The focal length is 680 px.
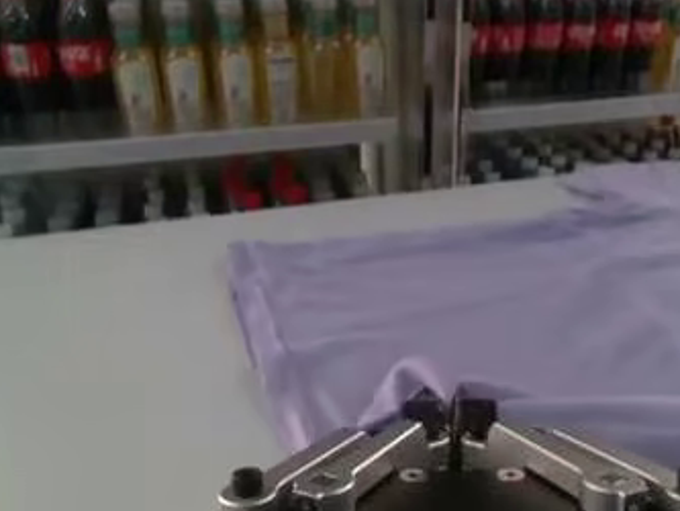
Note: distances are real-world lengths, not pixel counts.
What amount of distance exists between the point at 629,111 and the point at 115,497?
119.5 cm

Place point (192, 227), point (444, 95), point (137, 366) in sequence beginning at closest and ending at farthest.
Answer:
point (137, 366)
point (192, 227)
point (444, 95)

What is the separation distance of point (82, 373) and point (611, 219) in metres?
0.415

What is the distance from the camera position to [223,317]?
1.434ft

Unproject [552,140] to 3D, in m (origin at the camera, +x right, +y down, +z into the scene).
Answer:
(0.469, -0.254, 1.443)

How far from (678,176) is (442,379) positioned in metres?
0.415

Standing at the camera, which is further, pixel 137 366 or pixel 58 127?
pixel 58 127

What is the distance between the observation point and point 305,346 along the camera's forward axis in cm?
40.1

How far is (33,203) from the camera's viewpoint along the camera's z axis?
1.199 metres

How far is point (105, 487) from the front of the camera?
314mm

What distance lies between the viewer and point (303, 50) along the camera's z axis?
3.565 ft

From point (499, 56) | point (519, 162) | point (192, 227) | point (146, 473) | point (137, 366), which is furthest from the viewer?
point (519, 162)

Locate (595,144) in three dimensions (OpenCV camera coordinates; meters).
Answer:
(0.565, -0.246, 1.438)

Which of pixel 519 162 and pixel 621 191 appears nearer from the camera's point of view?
pixel 621 191

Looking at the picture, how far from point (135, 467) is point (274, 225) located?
0.880 feet

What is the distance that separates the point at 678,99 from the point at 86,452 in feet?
4.122

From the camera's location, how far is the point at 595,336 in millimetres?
403

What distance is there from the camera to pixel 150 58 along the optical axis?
1.028 m

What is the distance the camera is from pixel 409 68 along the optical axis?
106.4cm

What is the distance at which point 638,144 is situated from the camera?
1433 mm

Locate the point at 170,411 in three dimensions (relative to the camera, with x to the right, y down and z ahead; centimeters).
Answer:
(-8.6, 8.0, 35.9)

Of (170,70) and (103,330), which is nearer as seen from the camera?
(103,330)

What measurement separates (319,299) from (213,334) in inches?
2.92
